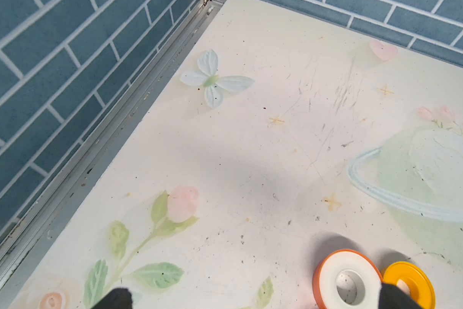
* **the orange tape roll at [348, 279] left-right relation to gripper:** right
